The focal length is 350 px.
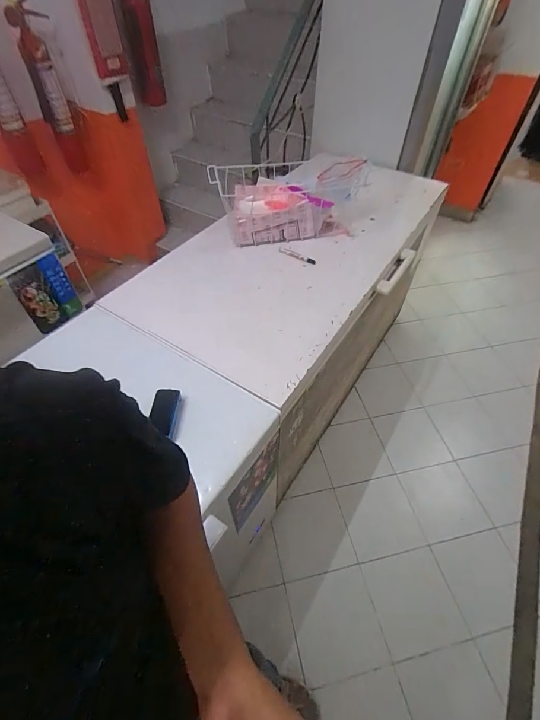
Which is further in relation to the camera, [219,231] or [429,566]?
[429,566]

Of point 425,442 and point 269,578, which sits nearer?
point 269,578

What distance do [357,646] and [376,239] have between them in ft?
4.718

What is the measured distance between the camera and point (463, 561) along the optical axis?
1.343 metres

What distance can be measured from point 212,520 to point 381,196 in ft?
4.371

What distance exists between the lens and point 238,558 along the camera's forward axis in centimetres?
132.4

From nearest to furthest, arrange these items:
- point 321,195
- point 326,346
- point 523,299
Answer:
point 326,346, point 321,195, point 523,299

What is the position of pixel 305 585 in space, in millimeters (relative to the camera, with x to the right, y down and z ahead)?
(136, 857, 1315)

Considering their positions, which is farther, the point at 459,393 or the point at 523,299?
the point at 523,299

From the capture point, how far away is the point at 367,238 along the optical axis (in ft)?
4.238

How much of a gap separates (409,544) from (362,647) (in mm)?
405

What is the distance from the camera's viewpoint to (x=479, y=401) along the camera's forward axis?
6.184ft

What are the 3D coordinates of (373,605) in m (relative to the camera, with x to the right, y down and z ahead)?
(0.377, 0.893, 1.262)

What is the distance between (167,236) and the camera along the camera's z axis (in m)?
2.448

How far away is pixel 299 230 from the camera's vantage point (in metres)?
1.230

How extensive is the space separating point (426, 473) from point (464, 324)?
3.604 ft

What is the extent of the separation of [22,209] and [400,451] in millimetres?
2028

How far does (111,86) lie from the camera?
177.5 centimetres

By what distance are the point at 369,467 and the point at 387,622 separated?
1.883ft

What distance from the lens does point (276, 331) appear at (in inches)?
38.86

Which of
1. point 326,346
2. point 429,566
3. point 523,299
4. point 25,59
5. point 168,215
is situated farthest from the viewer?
point 168,215

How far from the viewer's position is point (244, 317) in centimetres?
103.3

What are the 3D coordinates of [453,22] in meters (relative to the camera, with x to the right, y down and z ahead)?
(0.673, -1.236, 1.270)
